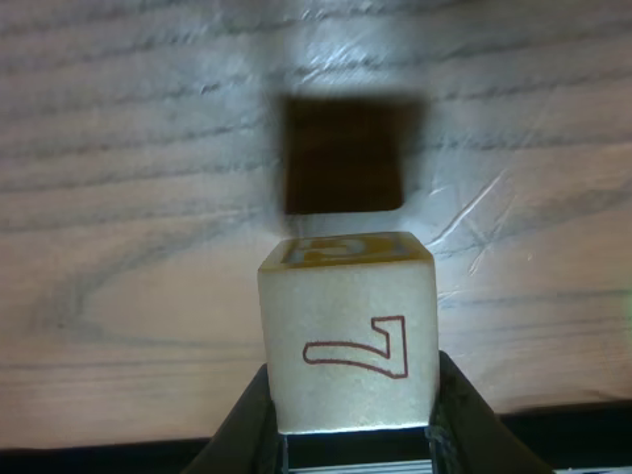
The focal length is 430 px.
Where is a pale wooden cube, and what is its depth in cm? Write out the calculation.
Pixel: (348, 285)
Endpoints: (265, 339), (435, 327)
Size in pixels = sqrt((435 - 265)^2 + (339 - 327)^2) = 170 px
Real size ≈ 3.1 cm
Depth = focal length * real size / size in pixels = 430 * 3.1 / 170 = 7.8 cm
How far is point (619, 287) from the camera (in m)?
0.13
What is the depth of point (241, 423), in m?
0.07
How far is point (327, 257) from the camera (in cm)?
8.1
